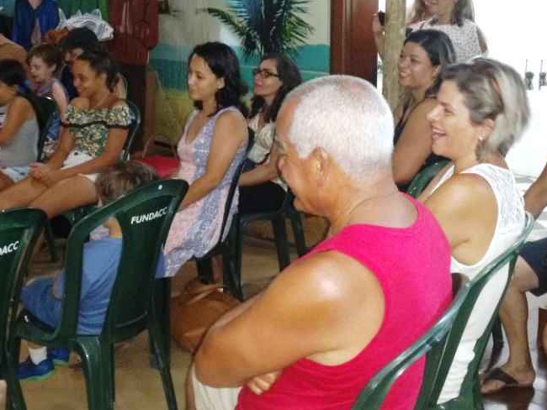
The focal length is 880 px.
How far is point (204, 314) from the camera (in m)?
3.389
